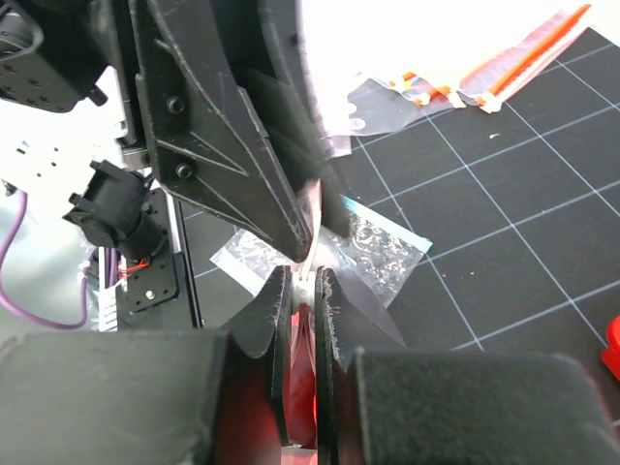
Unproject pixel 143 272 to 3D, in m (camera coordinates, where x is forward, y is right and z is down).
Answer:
(0.521, -0.231, 0.056)

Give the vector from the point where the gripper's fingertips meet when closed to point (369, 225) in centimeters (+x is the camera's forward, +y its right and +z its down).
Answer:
(34.4, 7.8, -2.7)

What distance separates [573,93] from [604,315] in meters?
0.326

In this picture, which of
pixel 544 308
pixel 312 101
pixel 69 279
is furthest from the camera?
pixel 69 279

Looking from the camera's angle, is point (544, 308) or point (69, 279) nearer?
point (544, 308)

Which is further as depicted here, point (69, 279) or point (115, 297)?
point (69, 279)

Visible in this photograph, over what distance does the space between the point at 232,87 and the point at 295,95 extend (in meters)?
0.027

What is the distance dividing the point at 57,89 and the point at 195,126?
13.8cm

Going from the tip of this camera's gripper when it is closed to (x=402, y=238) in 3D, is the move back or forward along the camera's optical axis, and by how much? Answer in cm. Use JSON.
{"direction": "forward", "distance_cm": 32.3}

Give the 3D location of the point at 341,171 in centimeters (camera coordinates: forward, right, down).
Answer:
(55.0, 4.3, -8.7)

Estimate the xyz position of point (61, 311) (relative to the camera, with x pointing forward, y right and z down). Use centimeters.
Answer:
(53.0, -35.3, 11.2)

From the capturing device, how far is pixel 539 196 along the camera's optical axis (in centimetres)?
46.4

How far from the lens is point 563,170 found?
1.554ft

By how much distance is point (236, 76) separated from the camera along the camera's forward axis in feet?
0.509

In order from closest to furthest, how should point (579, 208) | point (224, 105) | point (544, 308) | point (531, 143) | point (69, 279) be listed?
point (224, 105) < point (544, 308) < point (579, 208) < point (531, 143) < point (69, 279)

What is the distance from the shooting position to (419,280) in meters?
0.443

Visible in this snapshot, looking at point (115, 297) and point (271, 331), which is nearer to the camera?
point (271, 331)

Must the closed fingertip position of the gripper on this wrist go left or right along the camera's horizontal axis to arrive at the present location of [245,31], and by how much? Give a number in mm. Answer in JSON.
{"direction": "left", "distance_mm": 23}

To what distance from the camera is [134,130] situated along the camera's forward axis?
166mm

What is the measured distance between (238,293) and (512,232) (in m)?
0.343

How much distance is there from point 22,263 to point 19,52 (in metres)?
0.513

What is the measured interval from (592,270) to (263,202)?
418mm

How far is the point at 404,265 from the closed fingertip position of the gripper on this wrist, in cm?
32.7

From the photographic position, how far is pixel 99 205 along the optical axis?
42.7 cm

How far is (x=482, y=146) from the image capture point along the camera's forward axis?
1.701ft

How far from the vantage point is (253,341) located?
7.5 cm

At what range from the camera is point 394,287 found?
44.4cm
